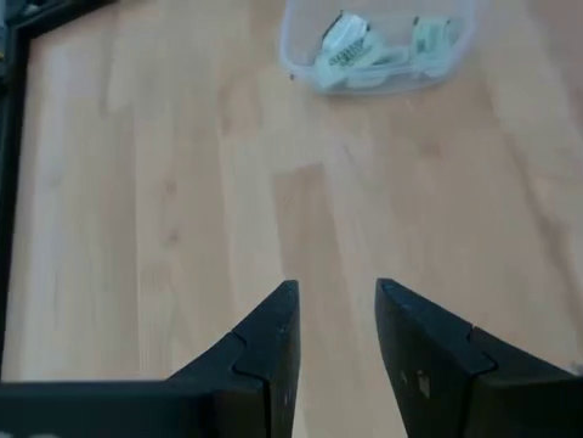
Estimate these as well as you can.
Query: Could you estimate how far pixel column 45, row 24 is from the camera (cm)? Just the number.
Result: 49.9
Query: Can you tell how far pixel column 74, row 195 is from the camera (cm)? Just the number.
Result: 41.5
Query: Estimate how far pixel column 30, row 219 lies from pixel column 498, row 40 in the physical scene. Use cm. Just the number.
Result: 48.4
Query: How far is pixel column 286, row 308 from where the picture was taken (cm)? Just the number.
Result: 8.5
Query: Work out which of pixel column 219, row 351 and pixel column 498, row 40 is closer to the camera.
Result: pixel column 219, row 351
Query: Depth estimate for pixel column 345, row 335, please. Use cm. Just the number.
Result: 28.8
